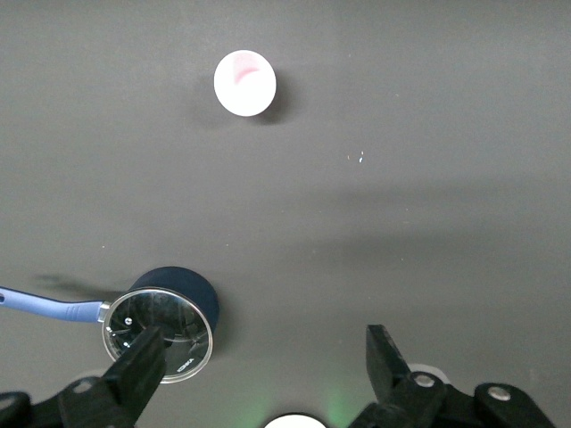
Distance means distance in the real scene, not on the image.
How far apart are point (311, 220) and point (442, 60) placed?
0.973 feet

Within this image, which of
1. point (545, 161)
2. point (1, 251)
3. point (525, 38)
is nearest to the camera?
point (525, 38)

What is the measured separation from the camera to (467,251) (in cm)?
56.7

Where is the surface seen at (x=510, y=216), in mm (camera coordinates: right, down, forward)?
(354, -2, 546)

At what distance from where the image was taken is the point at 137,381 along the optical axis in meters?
0.124

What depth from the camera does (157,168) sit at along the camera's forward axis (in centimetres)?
53.6

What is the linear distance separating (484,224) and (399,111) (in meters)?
0.230

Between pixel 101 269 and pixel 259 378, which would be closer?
pixel 101 269

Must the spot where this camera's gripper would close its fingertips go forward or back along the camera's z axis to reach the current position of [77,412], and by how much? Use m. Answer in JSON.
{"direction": "back", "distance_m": 0.073}

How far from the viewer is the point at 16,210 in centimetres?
56.1

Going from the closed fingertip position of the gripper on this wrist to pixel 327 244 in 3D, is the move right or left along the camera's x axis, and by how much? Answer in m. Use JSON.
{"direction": "right", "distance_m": 0.075}

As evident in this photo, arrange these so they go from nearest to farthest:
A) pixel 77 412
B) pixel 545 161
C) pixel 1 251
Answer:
1. pixel 77 412
2. pixel 545 161
3. pixel 1 251

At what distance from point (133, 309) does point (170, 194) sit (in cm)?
18.6

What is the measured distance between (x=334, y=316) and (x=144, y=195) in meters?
0.379

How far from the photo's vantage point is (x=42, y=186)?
1.798 feet

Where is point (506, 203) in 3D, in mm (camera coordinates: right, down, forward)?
(343, -22, 540)

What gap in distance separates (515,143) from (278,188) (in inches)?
14.21

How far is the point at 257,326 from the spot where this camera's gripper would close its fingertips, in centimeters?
47.5

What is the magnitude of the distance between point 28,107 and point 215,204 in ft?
1.016

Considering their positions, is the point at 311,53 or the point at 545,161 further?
the point at 545,161

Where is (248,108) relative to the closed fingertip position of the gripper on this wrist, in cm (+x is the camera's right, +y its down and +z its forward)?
(-4.0, -20.0, 26.9)

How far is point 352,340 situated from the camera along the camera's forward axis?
0.623m

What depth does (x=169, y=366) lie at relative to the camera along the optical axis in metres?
0.555

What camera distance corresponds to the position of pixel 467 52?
476mm

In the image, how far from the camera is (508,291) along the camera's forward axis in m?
0.587

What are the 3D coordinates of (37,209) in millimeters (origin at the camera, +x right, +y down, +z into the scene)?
(-411, -13, 560)

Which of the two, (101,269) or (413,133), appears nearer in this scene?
(413,133)
